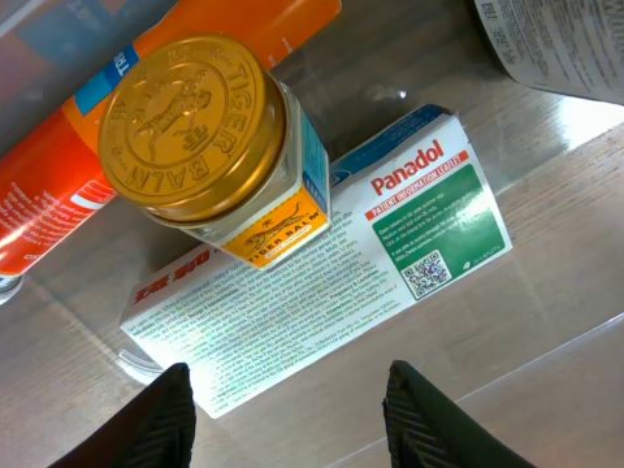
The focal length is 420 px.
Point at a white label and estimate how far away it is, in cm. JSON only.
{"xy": [568, 43], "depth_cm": 9.4}
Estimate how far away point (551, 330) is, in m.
0.190
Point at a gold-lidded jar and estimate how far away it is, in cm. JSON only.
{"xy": [195, 115], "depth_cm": 8.6}
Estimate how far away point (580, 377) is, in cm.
20.3
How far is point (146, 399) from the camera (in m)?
0.075
